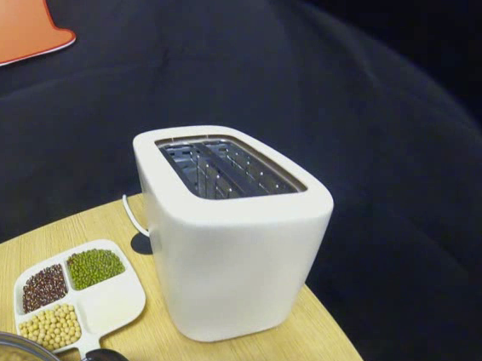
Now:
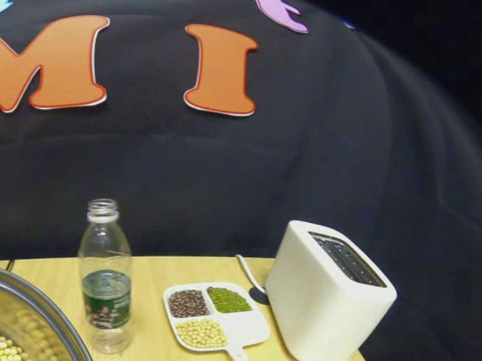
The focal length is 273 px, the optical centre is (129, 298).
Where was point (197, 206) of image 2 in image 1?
[51, 160]
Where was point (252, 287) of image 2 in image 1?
[136, 234]
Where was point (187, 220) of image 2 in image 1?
[49, 179]
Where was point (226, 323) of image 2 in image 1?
[84, 303]
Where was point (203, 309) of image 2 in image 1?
[59, 290]
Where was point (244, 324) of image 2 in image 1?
[110, 298]
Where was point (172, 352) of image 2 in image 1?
hidden
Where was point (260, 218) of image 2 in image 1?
hidden
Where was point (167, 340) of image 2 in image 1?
hidden
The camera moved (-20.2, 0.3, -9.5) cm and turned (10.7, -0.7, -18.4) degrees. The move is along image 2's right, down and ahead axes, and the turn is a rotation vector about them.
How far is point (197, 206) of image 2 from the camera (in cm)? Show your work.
Match in image 1: (51, 160)
Lens distortion: too large to triangulate
Depth ≈ 56.2 cm
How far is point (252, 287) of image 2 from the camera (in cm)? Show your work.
Match in image 1: (136, 234)
Lens distortion: too large to triangulate
Depth ≈ 49.0 cm
